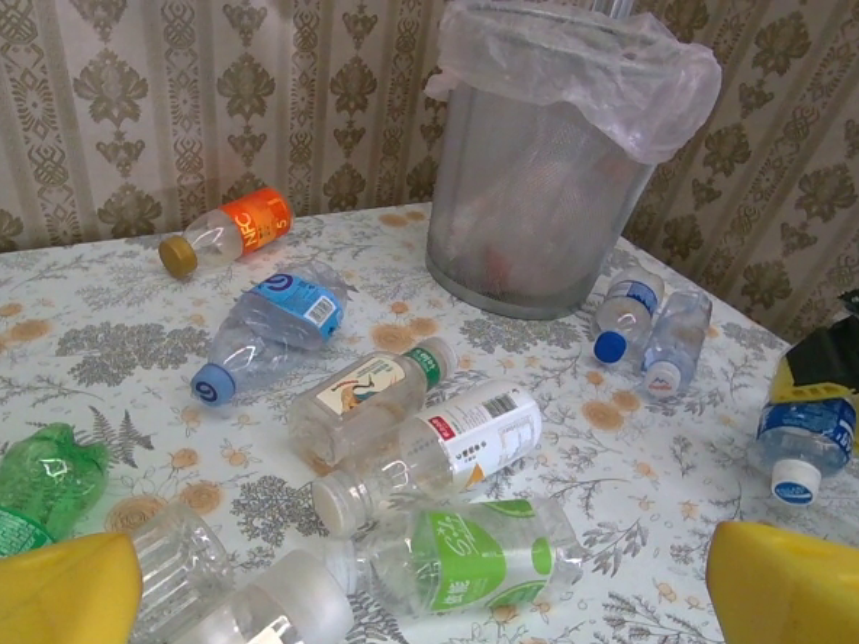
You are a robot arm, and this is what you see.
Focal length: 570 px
Prompt: What lateral offset separates the blue-labelled bottle @ [282, 319] from the gripper's fingertips?
Response: Left 117 mm

Prompt: Which way is the green-labelled bottle @ [50, 479] from the gripper, left or right?
Response: Left

Prompt: In the direction the gripper is pointing, how far off is the green-labelled bottle @ [50, 479]?
Response: 197 mm

